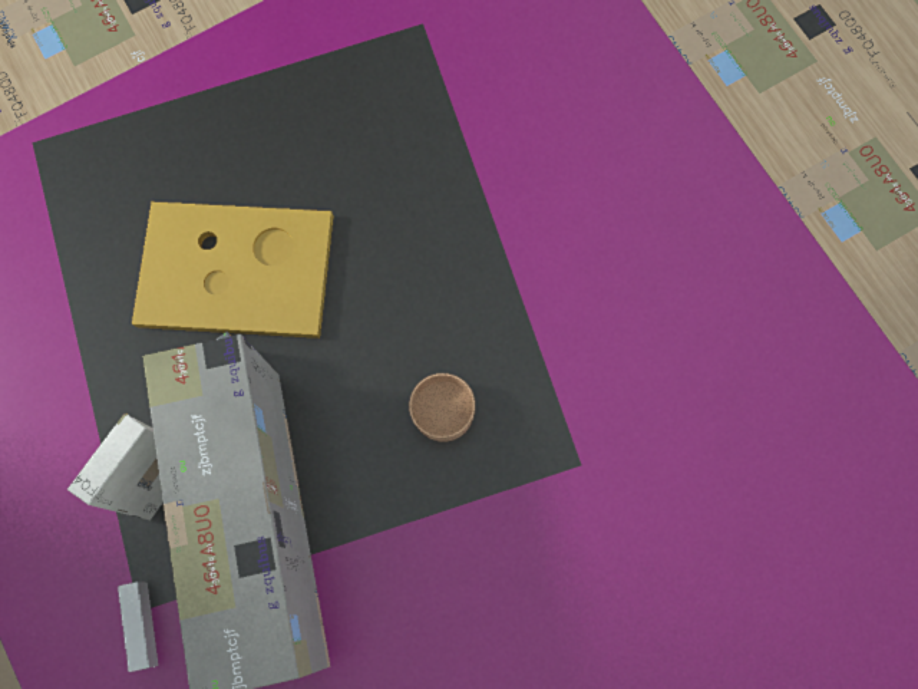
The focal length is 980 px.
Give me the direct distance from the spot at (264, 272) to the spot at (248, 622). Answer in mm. Around 299mm.
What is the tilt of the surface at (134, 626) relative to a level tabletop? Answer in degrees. Around 1 deg.
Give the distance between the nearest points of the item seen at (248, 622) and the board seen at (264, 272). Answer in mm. Around 33mm.
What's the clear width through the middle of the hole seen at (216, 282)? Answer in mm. Around 21mm.
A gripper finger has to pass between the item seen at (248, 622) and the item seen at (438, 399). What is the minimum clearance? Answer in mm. Around 99mm.
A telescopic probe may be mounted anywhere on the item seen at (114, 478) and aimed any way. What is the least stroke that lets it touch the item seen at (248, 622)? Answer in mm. Around 6mm.
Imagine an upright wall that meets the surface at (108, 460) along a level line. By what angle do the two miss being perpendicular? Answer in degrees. Around 1 deg.
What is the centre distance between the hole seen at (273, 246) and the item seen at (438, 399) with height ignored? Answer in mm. Around 197mm.
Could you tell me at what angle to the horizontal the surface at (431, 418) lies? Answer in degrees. Around 0 deg.
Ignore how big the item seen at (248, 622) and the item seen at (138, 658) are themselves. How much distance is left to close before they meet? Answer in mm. Around 58mm.
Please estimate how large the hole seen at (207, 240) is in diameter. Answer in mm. Around 17mm.
